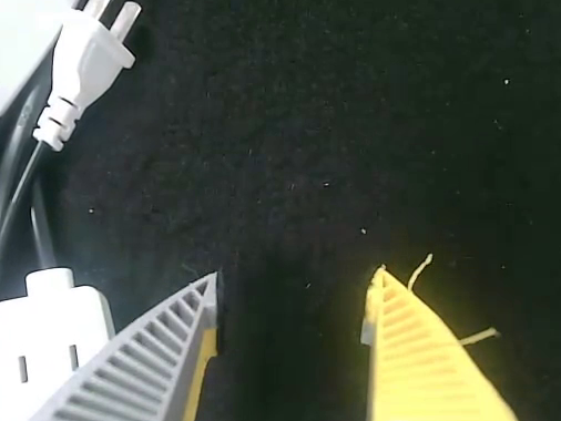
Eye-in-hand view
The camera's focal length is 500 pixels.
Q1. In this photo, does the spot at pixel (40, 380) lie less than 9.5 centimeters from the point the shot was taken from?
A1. No

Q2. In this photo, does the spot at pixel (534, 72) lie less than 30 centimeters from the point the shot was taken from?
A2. Yes

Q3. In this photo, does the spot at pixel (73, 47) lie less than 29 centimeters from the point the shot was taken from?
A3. Yes

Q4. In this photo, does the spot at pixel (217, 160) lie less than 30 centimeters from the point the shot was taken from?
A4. Yes

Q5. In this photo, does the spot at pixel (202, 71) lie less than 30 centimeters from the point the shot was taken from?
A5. Yes

